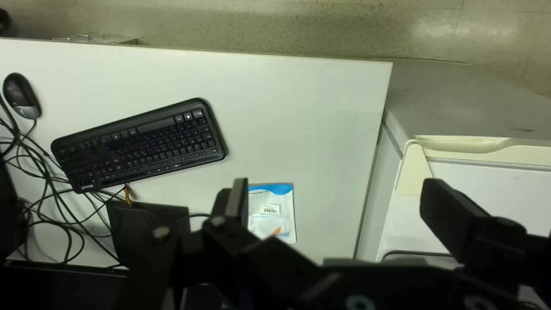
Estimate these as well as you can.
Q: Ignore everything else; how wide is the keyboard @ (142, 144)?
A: about 16.7 cm
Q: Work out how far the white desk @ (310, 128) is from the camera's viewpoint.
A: about 75.6 cm
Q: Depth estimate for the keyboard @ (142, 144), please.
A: about 80.2 cm
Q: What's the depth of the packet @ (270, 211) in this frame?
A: about 87.2 cm
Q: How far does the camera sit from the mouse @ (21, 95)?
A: about 77.5 cm
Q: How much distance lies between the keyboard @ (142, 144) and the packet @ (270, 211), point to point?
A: about 37.9 cm
